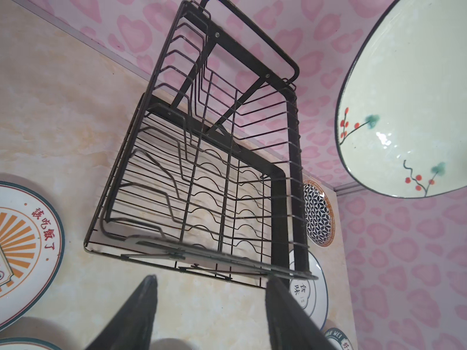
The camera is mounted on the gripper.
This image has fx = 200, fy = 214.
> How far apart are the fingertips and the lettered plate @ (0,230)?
About 0.331m.
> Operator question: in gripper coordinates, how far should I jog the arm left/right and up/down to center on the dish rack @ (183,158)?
Left by 0.063m; down by 0.086m.
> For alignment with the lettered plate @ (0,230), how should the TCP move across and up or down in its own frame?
Left by 0.284m; down by 0.094m.
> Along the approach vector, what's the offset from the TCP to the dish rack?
About 0.359m.
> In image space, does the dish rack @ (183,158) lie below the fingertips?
No.
